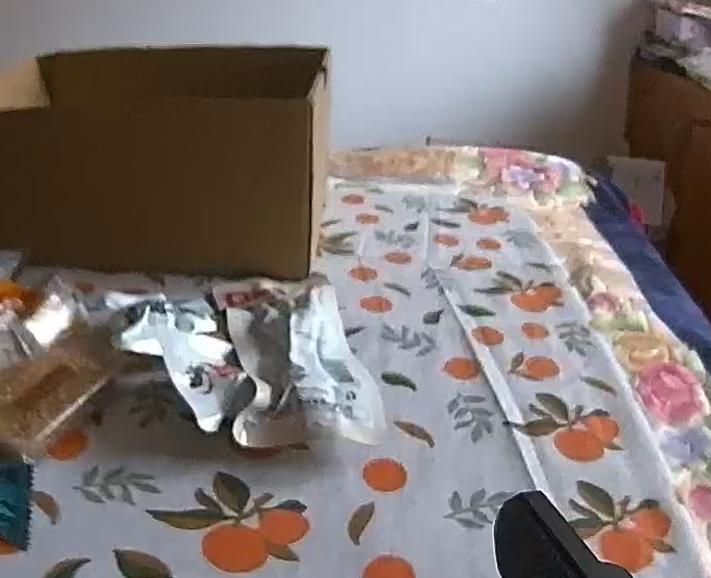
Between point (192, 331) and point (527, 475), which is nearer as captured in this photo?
point (527, 475)

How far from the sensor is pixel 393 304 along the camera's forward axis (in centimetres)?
40.6

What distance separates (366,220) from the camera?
20.48 inches

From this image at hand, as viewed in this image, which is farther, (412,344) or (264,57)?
(264,57)

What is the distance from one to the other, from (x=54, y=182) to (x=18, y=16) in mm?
2074

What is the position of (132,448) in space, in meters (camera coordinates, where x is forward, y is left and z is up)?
(0.275, 0.103, -0.075)

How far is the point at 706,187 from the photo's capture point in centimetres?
167.7

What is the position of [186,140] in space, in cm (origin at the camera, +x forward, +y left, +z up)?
(37.1, 10.2, 9.2)

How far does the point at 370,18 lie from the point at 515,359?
1.93m

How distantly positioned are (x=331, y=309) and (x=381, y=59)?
1.91m

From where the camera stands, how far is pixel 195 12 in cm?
198.8

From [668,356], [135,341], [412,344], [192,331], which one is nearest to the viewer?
[135,341]

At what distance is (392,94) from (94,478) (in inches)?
81.70

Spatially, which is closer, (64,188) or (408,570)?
(408,570)

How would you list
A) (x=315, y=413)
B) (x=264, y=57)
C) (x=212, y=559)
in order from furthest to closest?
(x=264, y=57) → (x=315, y=413) → (x=212, y=559)

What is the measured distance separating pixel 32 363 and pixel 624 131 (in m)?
2.36

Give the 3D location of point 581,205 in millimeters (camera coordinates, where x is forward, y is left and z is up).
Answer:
(1303, -496, 181)

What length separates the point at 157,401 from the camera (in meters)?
0.31

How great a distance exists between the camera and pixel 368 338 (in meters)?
0.37

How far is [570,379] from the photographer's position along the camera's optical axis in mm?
346

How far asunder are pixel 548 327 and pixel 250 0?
193.4 cm

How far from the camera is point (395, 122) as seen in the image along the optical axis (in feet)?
7.26

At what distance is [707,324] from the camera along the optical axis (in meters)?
0.94
